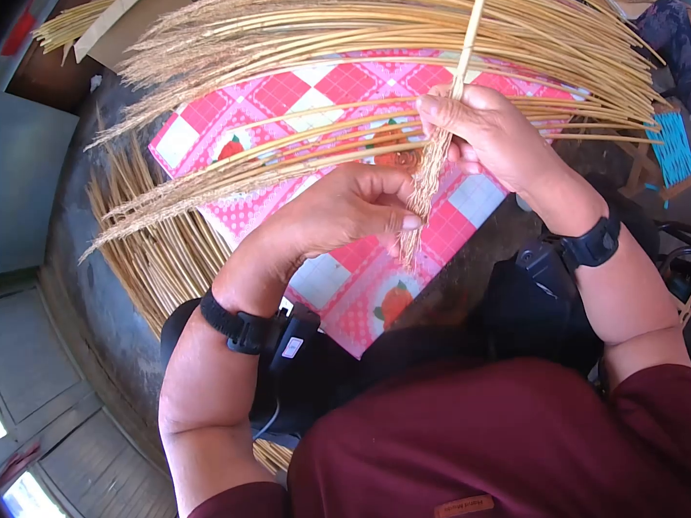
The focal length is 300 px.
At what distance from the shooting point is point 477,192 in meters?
0.35

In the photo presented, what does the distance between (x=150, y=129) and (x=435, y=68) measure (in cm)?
79.7

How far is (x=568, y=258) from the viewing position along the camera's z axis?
0.661ft

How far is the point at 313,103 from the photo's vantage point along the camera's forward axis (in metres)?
0.35

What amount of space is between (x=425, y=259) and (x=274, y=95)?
0.983 feet

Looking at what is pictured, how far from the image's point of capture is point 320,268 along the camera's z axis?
368 mm

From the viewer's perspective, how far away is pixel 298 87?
0.35 metres

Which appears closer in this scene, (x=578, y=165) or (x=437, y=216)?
(x=437, y=216)

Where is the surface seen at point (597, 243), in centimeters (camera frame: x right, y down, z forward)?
(19.4, -1.4, 17.1)

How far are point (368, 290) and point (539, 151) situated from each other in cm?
25.5

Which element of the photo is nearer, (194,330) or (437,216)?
(194,330)

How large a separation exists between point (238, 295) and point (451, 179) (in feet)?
0.92

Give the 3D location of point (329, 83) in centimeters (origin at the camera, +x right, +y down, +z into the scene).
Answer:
(-3.0, -23.3, 35.1)

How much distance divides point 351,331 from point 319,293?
6.3 cm

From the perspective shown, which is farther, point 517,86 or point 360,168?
point 517,86

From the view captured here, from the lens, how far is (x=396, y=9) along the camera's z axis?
0.992 feet

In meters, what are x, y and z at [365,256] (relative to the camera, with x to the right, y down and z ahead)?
(0.025, -0.003, 0.364)

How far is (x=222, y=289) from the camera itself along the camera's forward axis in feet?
0.75

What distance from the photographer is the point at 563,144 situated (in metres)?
0.62

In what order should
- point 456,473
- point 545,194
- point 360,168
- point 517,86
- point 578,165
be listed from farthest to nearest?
point 578,165 → point 517,86 → point 360,168 → point 545,194 → point 456,473

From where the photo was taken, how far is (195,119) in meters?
0.36

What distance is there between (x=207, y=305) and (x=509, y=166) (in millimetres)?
255

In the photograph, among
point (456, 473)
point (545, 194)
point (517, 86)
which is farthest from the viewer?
point (517, 86)
